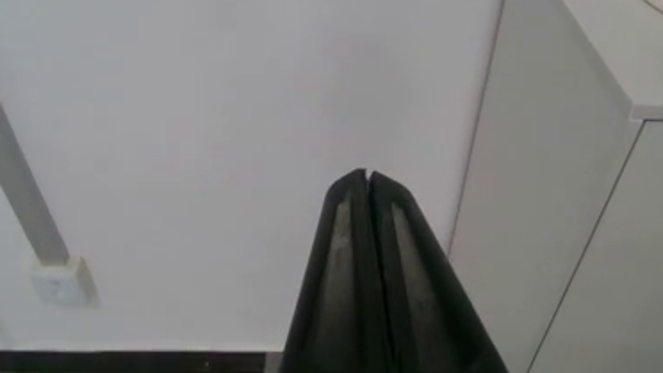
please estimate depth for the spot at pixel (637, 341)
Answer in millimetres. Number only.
512

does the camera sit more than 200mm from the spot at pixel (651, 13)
Yes.

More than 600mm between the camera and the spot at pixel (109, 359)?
Yes.

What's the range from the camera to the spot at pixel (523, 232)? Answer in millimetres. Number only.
544

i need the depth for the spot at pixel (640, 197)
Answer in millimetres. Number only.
392

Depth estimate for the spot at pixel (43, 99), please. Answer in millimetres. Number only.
676

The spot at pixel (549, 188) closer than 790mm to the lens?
Yes.

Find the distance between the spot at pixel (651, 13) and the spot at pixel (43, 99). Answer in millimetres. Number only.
620

